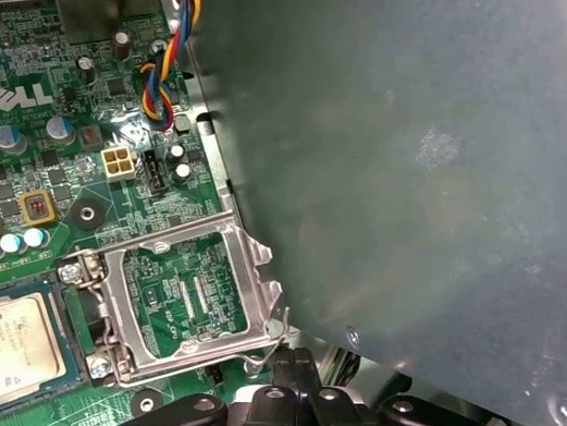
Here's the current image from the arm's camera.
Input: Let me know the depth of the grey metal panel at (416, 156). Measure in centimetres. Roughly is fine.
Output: 8 cm.
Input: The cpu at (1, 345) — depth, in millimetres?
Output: 140 mm.
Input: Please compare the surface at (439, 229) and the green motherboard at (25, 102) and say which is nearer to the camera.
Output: The surface at (439, 229).
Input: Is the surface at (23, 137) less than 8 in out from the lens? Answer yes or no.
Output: Yes.
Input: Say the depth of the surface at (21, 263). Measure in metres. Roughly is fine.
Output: 0.15 m.
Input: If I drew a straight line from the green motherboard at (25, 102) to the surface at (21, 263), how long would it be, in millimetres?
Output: 58 mm.
